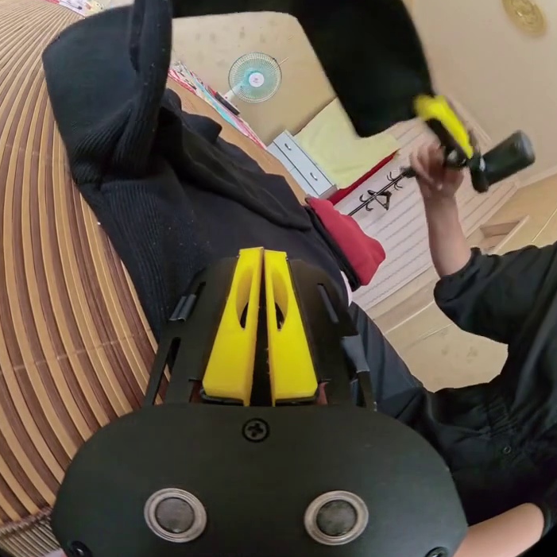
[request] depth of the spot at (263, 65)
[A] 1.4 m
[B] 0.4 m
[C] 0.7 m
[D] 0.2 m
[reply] A
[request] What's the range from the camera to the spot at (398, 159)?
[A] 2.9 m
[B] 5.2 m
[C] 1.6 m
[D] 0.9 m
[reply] A
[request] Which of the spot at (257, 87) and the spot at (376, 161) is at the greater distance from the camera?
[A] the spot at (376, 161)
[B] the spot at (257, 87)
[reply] A
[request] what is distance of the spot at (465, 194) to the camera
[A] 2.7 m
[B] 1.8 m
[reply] A
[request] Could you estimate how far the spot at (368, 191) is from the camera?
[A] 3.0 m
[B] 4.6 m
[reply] A
